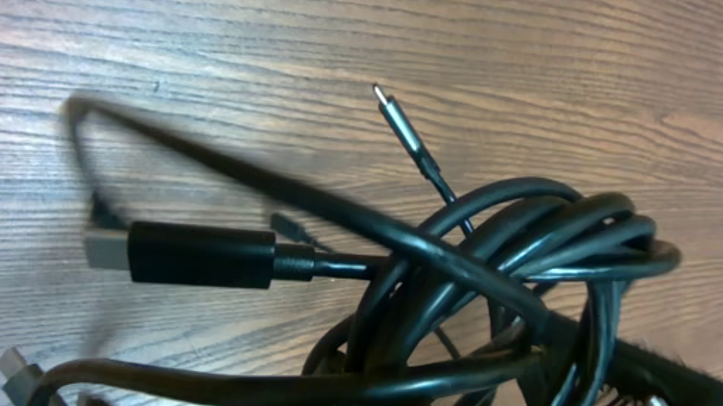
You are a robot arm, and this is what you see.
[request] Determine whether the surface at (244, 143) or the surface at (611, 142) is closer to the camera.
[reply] the surface at (244, 143)
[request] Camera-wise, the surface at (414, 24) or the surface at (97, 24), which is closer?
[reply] the surface at (97, 24)
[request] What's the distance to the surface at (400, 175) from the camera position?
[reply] around 33.1 cm
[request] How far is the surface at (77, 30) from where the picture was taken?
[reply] around 23.6 cm
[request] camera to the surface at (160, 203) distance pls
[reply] around 26.3 cm
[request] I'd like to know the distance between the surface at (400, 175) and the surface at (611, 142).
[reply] around 23.7 cm
